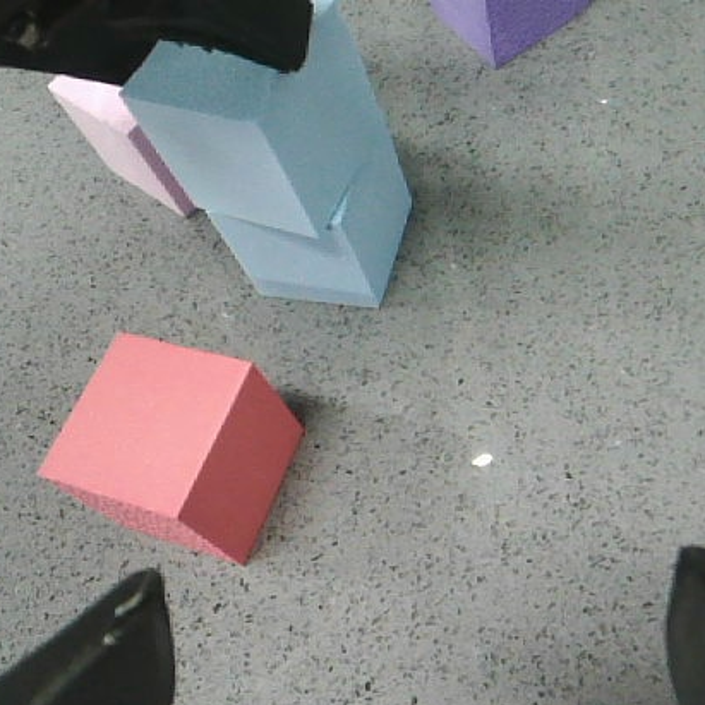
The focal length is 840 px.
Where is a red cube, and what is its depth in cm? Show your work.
Location: (179, 438)
Edge pixels: (80, 398), (280, 484)
Apparent size = √((280 - 80)² + (484 - 398)²) = 218 px
True size ≈ 8.2 cm
Distance from the camera = focal length · true size / apparent size = 840 · 8.2 / 218 = 31.6 cm
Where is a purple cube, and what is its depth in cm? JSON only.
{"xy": [498, 30], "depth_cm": 41.2}
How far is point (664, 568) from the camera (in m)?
0.302
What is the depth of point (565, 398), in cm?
34.0
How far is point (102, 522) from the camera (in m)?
0.358
